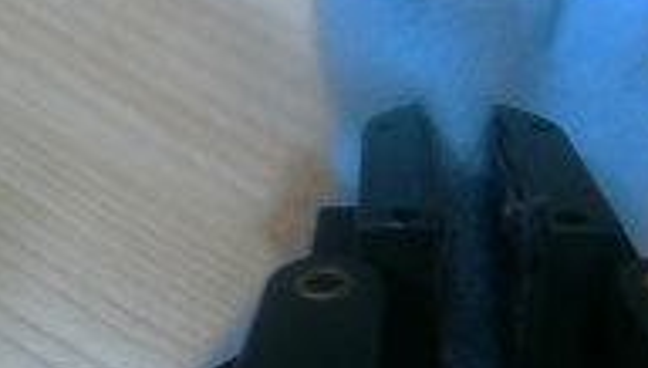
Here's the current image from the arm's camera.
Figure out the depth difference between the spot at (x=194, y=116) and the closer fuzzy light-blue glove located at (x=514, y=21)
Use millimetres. 24 millimetres.
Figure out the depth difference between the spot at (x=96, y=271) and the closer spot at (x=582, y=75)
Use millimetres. 21 millimetres.
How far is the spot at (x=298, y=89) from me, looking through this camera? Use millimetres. Roughly 143 millimetres.
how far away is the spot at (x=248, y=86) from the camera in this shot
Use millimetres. Estimated at 144 millimetres.
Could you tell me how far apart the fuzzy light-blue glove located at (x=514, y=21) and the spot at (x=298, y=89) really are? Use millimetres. 44 millimetres or so.
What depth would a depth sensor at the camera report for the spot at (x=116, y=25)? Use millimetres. Roughly 153 millimetres.
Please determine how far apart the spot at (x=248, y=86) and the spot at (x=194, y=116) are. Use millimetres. It comes to 12 millimetres.
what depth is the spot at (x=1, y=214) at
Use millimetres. It's about 143 millimetres away.
